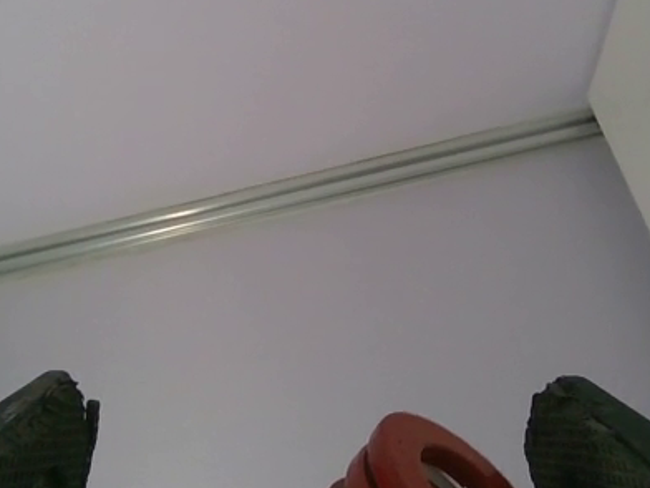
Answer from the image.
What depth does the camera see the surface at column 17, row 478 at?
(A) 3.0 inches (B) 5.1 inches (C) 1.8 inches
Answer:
A
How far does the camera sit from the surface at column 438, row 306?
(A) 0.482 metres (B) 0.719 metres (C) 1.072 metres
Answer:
B
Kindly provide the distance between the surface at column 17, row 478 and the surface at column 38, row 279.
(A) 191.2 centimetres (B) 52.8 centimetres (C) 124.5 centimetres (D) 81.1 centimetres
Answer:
D
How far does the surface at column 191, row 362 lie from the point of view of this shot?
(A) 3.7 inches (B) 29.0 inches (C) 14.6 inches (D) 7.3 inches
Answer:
B
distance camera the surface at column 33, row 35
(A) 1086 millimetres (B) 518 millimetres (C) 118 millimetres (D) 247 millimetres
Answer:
B
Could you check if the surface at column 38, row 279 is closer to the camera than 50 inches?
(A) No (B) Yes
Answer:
B
